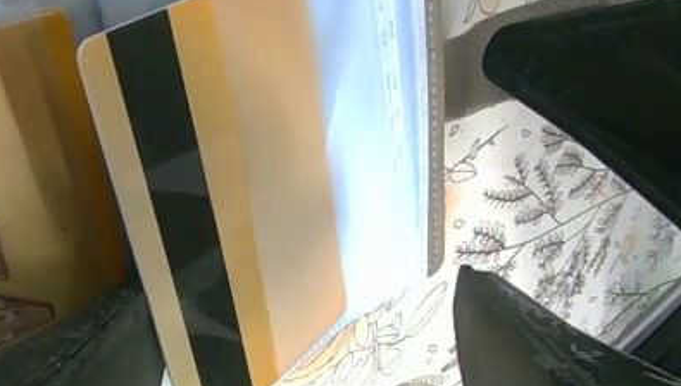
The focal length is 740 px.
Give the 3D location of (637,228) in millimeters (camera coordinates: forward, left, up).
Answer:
(307, -122, -15)

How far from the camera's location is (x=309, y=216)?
0.16m

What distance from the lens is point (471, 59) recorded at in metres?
0.20

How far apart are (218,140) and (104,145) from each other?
0.078ft

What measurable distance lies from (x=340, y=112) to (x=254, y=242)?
3.5 cm

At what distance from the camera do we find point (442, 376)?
0.24 meters

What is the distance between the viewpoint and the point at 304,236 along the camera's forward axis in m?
0.16

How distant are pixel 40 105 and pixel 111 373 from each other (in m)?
0.05

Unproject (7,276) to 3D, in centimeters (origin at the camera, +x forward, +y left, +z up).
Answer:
(12.2, 5.6, -1.4)

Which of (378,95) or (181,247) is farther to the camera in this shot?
(378,95)

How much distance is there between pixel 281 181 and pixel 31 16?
0.06 meters

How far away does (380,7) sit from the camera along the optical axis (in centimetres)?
16.2

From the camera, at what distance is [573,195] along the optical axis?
0.26 meters

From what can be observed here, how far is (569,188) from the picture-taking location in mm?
261

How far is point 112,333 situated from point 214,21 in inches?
2.14

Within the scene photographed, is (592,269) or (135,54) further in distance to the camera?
(592,269)

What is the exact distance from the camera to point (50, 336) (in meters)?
0.10

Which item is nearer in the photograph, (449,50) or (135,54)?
(135,54)

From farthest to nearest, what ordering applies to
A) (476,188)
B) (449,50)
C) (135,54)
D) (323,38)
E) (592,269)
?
1. (592,269)
2. (476,188)
3. (449,50)
4. (323,38)
5. (135,54)

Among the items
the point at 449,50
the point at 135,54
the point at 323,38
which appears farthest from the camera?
the point at 449,50

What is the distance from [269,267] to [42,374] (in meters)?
0.07

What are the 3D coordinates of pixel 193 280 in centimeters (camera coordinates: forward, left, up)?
(13.5, 2.7, -1.6)

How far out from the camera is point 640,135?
0.16 meters
